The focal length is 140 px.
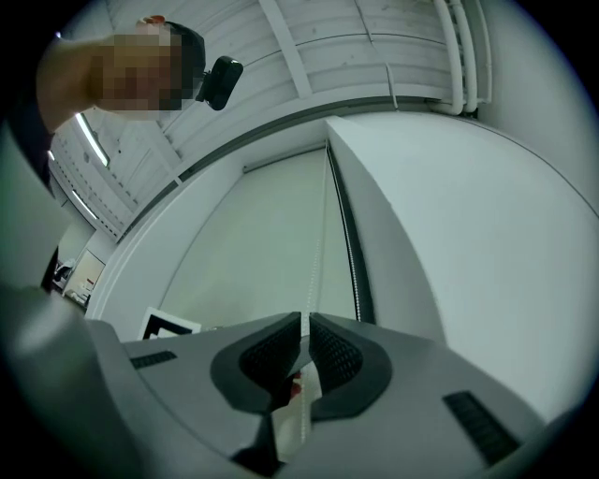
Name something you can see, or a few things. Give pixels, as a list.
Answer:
- blind (262,253)
- thin chain strand (317,234)

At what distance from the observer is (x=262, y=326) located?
0.08 m
